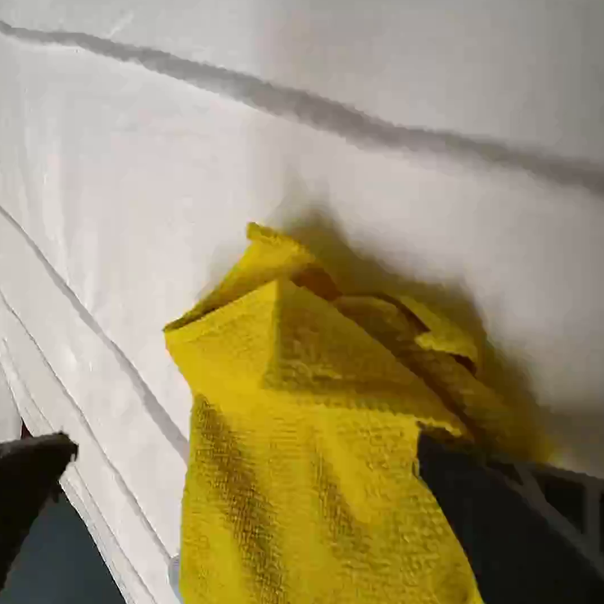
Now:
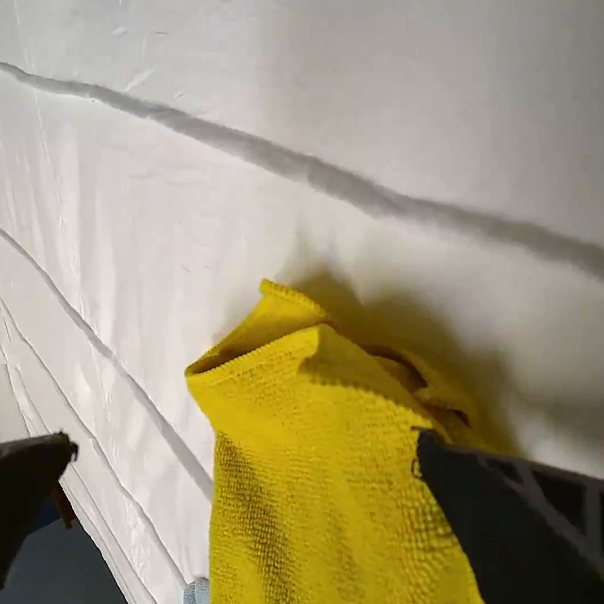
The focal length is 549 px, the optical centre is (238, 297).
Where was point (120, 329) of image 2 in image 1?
[104, 294]
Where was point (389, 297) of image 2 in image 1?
[381, 234]
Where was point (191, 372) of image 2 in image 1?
[170, 328]
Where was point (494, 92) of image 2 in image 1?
[498, 3]
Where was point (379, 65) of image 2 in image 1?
out of view
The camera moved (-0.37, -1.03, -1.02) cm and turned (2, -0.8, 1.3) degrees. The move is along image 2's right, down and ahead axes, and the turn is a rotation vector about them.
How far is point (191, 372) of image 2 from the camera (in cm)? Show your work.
Match in image 1: (170, 328)
Lens distortion: small
Without the rotation = (170, 328) rotated by (-2, 0.8, -1.3) degrees = (179, 349)
Parallax in y = 349 − 372 = -23 px
Pixels from centre = 349 − 297 = 52 px
Depth = (focal length × move down − pixels from centre × move ahead) ÷ parallax = (549 × (-1.03) − 52 × (-1.02)) ÷ (-23) = (-565.47 − (-53.04)) ÷ (-23) = -512.43 ÷ (-23) = 22.3 cm
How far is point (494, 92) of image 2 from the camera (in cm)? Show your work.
Match in image 1: (498, 3)
Lens distortion: too large to triangulate
Depth ≈ 10.3 cm
